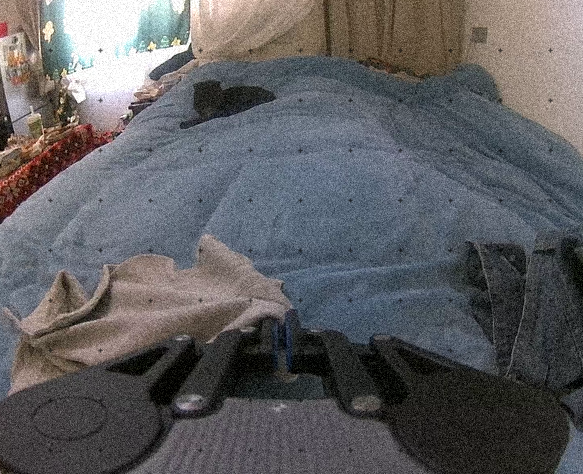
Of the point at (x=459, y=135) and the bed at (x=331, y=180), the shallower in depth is the bed at (x=331, y=180).
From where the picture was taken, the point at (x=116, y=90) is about 1853 mm away.
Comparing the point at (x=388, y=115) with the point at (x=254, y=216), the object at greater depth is the point at (x=388, y=115).
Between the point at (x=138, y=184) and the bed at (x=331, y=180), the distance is 336 mm.
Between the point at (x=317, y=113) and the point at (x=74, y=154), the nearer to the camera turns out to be the point at (x=317, y=113).
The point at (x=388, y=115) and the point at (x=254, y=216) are 626 mm apart.
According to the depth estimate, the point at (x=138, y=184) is 485 mm from the camera.
